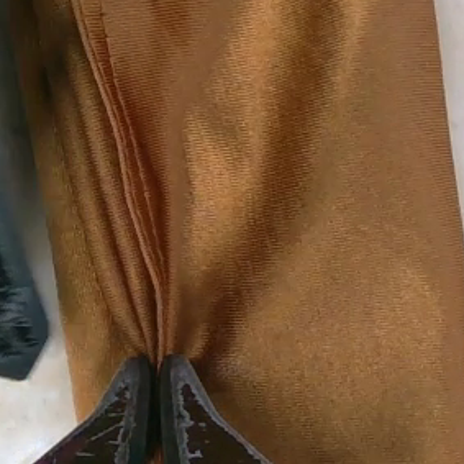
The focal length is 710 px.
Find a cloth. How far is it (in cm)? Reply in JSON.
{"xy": [222, 20], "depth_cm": 14.7}
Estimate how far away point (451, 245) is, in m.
0.148
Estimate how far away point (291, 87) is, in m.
0.147
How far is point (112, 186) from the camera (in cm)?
14.8
